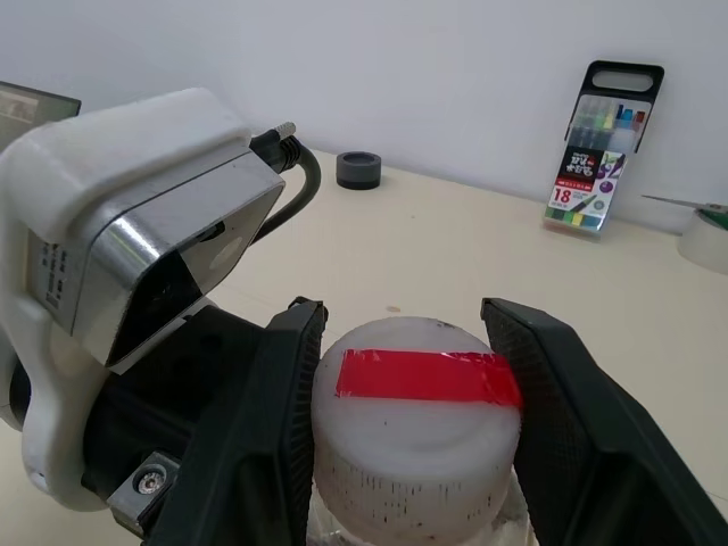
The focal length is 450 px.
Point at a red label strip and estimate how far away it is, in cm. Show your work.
Position in the image: (372, 372)
Opposite edges: (340, 370), (515, 381)
Span in pixels = √((515 − 340)² + (381 − 370)²) = 175 px
Actual span ≈ 3.0 cm
Depth = focal length × actual span ÷ span in pixels = 450 × 3.0 ÷ 175 = 7.7 cm
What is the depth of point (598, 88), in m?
0.52
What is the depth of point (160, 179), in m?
0.08
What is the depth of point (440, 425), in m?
0.07
